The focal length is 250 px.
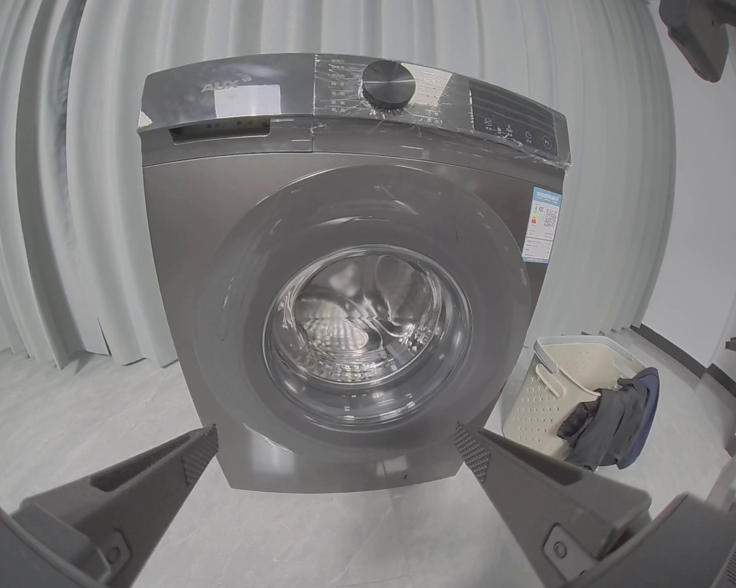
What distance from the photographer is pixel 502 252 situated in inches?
11.85

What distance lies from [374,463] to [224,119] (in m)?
0.637

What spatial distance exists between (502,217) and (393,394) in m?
0.333

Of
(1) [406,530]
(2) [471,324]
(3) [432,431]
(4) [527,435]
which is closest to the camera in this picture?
(2) [471,324]

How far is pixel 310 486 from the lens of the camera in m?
0.493

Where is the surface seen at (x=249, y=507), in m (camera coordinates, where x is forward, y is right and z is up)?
(0.449, -0.266, -0.514)

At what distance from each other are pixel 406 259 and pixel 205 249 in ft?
0.831

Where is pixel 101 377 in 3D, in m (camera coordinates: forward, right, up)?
(0.680, -1.096, -0.350)

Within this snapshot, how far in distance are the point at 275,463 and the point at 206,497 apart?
255mm

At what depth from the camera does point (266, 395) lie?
34.6cm

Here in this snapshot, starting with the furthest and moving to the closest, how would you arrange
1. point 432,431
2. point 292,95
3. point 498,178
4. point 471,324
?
point 432,431
point 471,324
point 498,178
point 292,95

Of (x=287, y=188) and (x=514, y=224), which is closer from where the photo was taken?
(x=287, y=188)

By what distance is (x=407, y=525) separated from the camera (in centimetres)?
46.8

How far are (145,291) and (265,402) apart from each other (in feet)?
2.519

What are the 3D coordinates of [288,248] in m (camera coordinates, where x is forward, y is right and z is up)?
(0.270, -0.087, 0.051)

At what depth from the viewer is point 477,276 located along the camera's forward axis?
0.319m

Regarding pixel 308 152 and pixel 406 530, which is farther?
pixel 406 530

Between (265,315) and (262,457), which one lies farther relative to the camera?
(262,457)

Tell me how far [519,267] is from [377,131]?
24.0cm

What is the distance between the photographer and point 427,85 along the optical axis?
0.246m

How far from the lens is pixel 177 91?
190mm

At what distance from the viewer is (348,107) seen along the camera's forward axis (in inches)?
9.27

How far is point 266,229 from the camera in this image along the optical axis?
0.254 meters
